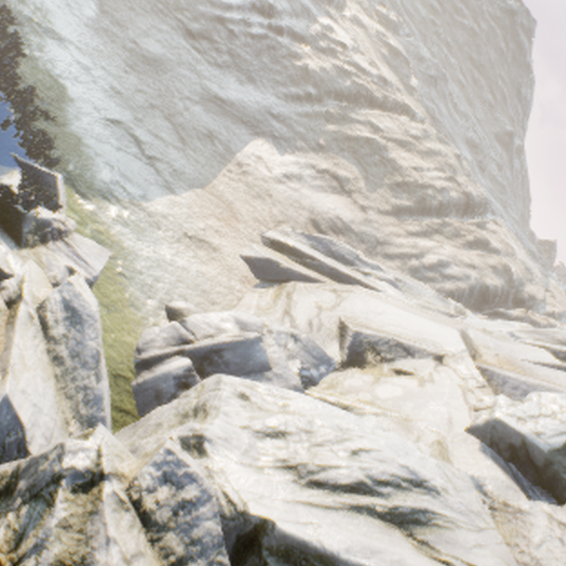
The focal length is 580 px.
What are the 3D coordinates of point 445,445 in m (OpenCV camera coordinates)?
(3.74, 3.53, 13.81)

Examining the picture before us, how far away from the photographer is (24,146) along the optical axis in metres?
14.4

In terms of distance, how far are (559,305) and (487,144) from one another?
35.5 m

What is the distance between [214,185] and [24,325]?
13.1 metres

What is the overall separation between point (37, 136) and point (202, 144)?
9.64 meters

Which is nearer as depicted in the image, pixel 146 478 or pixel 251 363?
pixel 146 478

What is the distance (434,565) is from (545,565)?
2500 millimetres

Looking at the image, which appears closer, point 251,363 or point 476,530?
point 476,530

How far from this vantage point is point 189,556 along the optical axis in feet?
23.6

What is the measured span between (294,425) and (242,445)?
4.06 feet

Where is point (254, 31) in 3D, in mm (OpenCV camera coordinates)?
(-1620, -14561, 31671)

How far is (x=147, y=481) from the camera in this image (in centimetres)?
721

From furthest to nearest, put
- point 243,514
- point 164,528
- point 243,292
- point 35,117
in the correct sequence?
1. point 243,292
2. point 35,117
3. point 243,514
4. point 164,528

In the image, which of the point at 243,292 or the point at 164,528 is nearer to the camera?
the point at 164,528

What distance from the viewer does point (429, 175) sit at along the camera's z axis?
126 feet

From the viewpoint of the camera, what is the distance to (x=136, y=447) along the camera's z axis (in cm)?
1007

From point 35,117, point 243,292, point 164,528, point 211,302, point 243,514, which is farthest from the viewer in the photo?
point 243,292

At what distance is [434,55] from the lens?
7080 centimetres

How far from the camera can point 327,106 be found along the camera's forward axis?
3469 centimetres

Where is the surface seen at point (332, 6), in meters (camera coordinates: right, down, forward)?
(4.18, -23.25, 45.17)

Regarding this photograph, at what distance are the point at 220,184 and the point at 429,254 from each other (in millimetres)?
13780

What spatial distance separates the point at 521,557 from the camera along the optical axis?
423 inches

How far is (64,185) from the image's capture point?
49.5 ft
